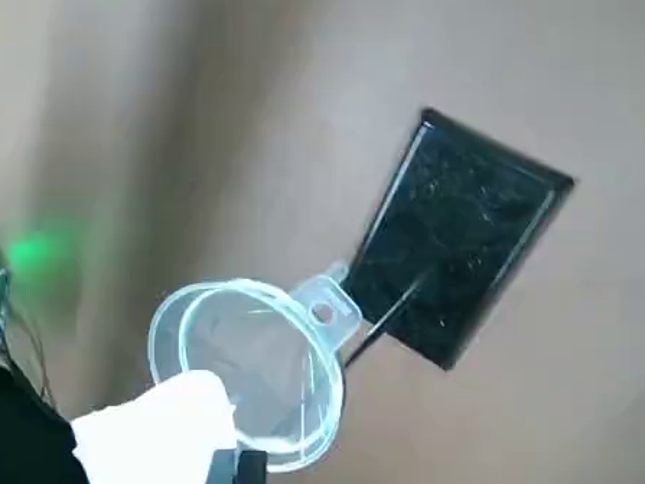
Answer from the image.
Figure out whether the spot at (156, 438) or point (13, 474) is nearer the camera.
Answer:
The spot at (156, 438)
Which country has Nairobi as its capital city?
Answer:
Nairobi is the capital city of Kenya.
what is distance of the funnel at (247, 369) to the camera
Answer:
258 mm
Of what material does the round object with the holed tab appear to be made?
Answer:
It appears to be made of translucent plastic.
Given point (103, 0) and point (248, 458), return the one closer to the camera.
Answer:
Point (248, 458)
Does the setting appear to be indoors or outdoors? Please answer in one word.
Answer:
Indoors
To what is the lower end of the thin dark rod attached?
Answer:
A black rectangular base
